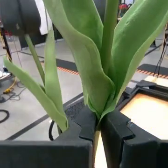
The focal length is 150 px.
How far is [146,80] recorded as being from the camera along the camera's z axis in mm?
630

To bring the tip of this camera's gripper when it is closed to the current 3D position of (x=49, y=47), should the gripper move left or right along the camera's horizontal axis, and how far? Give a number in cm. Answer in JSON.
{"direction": "left", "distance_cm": 4.4}

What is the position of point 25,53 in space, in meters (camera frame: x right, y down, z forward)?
(-1.791, -0.941, 4.631)

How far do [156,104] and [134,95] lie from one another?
0.082 metres

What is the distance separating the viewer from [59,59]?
401.1 centimetres

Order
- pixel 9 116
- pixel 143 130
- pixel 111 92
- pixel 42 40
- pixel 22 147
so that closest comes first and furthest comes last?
pixel 22 147
pixel 143 130
pixel 111 92
pixel 9 116
pixel 42 40

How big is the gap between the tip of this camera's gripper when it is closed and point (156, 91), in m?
0.524

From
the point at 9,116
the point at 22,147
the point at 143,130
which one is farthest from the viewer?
the point at 9,116

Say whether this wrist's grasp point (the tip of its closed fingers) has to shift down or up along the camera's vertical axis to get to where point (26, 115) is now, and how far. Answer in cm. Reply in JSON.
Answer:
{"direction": "down", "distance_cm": 38.1}

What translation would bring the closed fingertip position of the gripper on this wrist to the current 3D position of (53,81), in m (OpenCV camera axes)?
(-0.039, -0.022, 0.039)

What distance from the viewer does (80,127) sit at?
6.8 cm

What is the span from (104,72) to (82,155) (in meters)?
0.058

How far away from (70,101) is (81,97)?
19.2cm

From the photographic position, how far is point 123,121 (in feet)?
0.245

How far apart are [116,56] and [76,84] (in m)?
2.560

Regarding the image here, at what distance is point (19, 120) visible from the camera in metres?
1.829

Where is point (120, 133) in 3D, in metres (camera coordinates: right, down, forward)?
(0.015, 0.021, 0.064)

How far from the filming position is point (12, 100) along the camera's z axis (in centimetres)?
224.5

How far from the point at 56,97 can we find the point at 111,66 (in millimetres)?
80

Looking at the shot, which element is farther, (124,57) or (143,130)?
(124,57)

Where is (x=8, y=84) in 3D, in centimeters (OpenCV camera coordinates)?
(-140.5, 0.4, 277.1)

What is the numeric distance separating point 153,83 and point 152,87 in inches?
0.80

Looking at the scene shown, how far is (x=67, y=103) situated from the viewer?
2.117m

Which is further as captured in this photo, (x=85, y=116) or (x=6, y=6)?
(x=6, y=6)

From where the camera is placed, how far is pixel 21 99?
7.420 feet

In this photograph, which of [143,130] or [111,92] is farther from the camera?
[111,92]

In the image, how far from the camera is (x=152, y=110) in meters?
0.484
